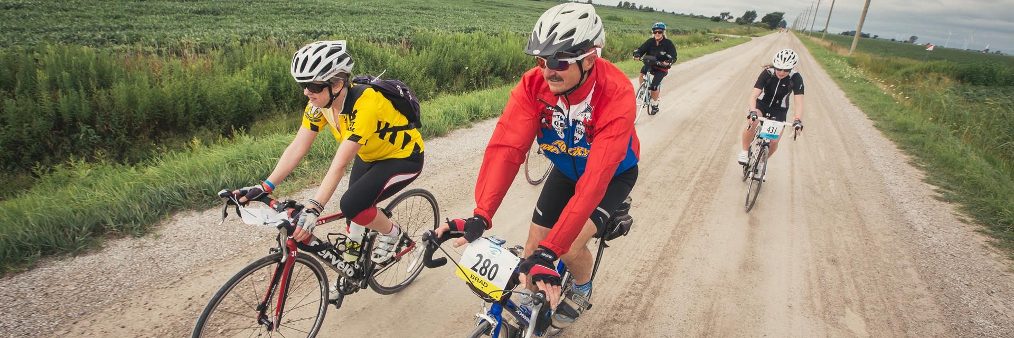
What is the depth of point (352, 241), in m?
2.953
